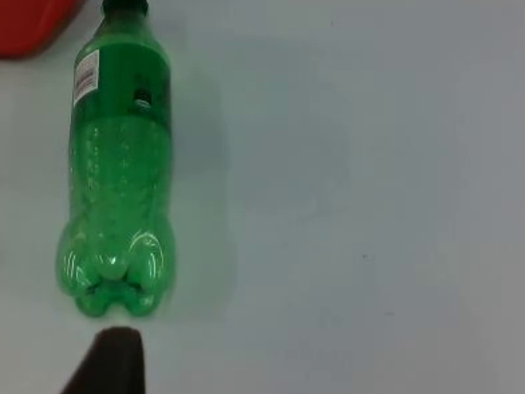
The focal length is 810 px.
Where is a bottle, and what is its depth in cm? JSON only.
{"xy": [117, 245], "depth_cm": 40.8}
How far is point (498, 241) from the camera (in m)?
0.467
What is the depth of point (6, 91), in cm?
55.0
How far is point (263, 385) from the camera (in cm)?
41.4
